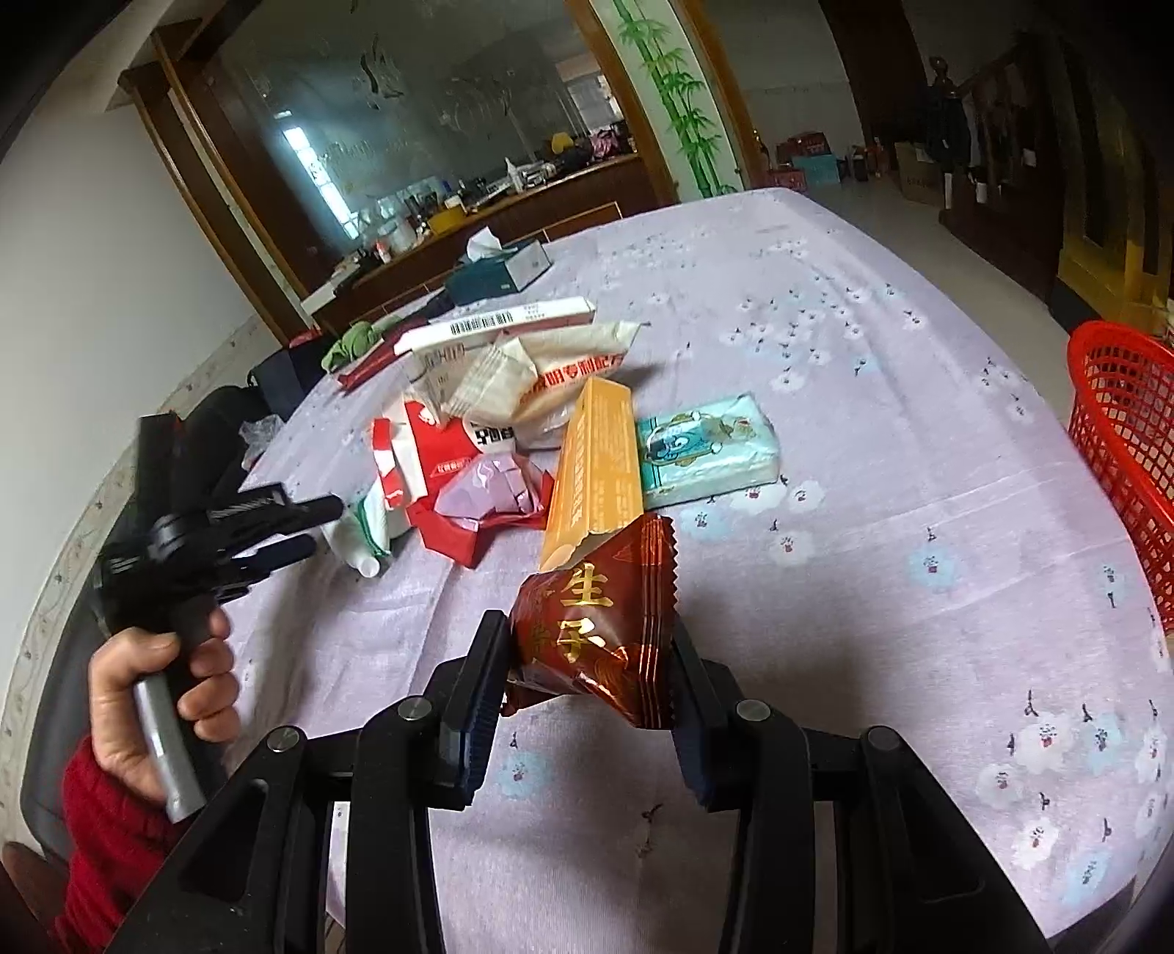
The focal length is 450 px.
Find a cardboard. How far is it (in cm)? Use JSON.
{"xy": [596, 501], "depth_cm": 17.8}
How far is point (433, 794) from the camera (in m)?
0.064
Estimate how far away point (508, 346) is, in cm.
23.1
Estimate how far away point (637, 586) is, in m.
0.108
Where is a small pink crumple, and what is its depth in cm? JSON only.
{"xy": [499, 485], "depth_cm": 22.5}
